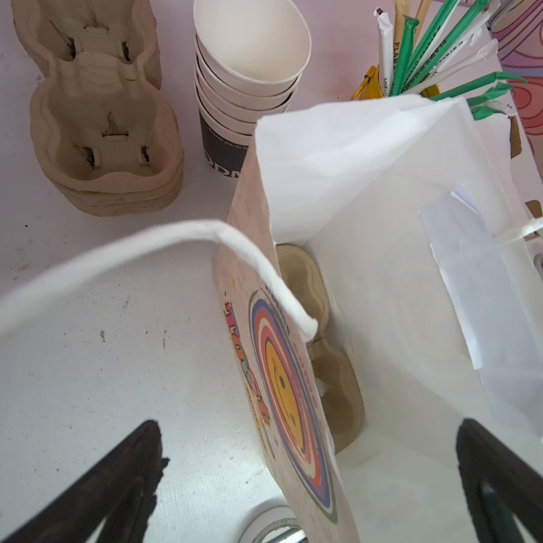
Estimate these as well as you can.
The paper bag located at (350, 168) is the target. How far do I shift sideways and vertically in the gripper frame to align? Right: 2.6 cm / up: 5.4 cm
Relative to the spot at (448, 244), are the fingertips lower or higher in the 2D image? Lower
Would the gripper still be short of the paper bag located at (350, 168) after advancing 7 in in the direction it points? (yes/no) No
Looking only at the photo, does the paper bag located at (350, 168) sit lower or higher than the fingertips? Higher
